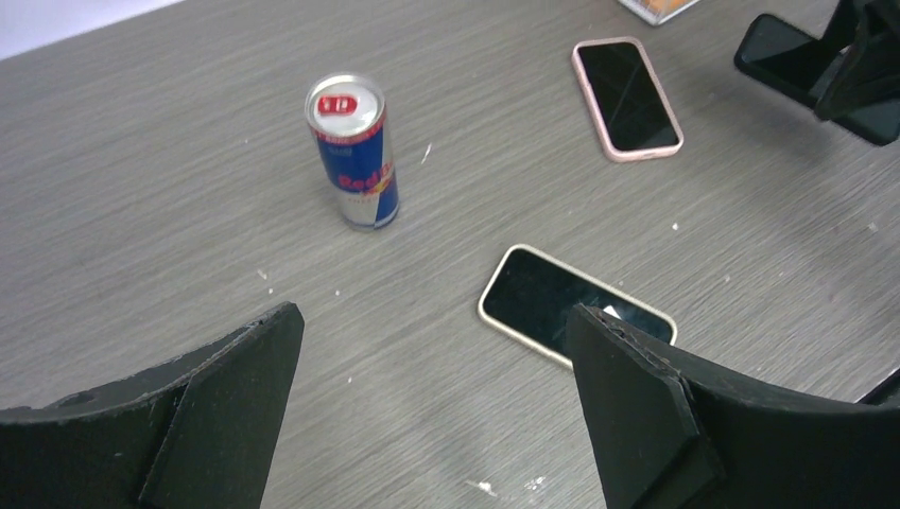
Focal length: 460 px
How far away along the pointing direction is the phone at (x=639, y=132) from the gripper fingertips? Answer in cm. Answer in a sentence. The fingertips would draw level with the phone at (x=639, y=132) after a forward move of 30.0 centimeters.
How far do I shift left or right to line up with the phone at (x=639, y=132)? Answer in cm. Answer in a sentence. The lateral move that lines the hand up with the phone at (x=639, y=132) is 19.1 centimeters right.
